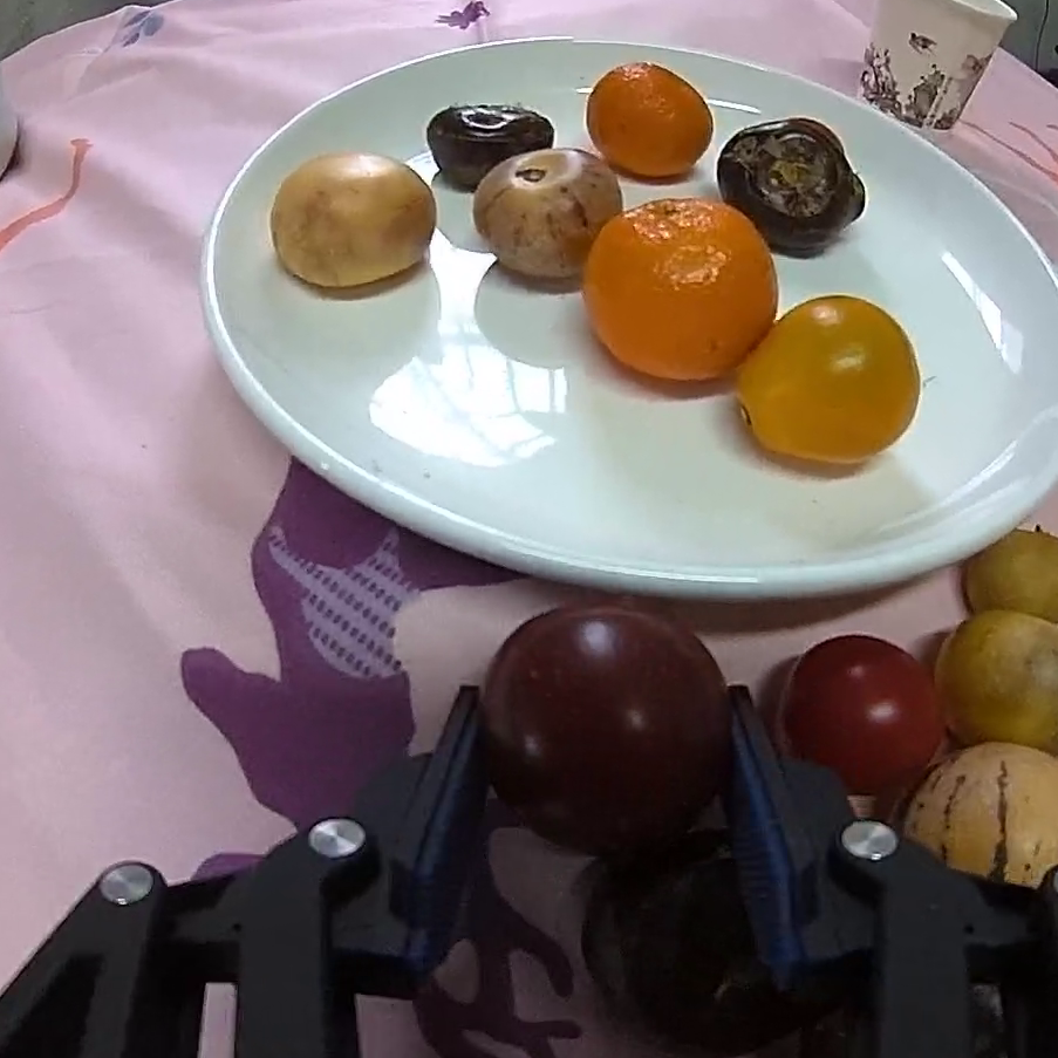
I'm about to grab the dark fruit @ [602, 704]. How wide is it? roughly 36 millimeters
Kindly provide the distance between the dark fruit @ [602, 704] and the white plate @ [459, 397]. roughly 96 millimeters
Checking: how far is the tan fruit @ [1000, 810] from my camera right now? roughly 98 millimeters
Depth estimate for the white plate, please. roughly 170 millimeters
